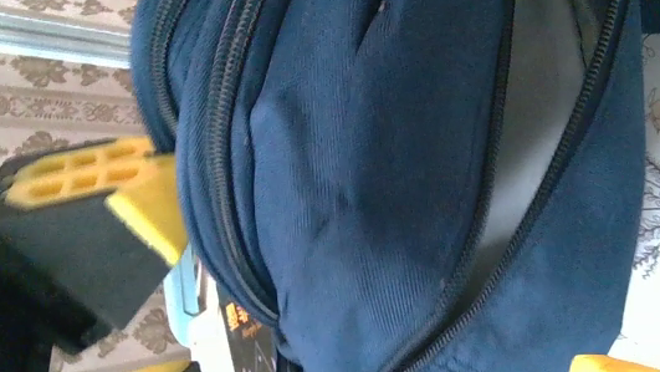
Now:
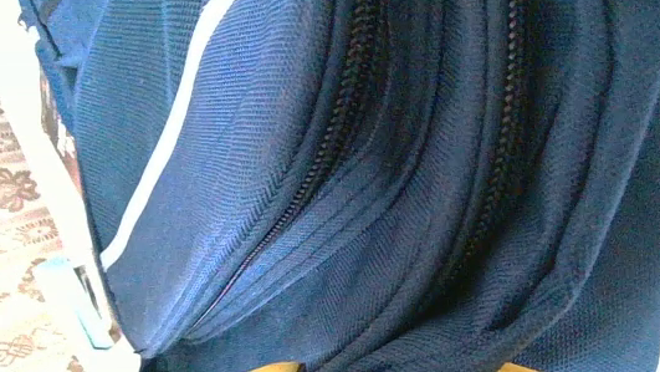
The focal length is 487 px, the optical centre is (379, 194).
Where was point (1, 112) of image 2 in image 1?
hidden
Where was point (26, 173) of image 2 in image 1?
hidden
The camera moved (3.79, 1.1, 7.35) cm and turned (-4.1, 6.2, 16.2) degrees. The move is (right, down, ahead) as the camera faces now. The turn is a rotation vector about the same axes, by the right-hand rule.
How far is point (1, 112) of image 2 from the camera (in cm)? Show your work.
In image 1: hidden, so can't triangulate
Depth ≈ 70.6 cm
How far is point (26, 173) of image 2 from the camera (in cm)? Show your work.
In image 1: hidden, so can't triangulate
Depth ≈ 69.5 cm
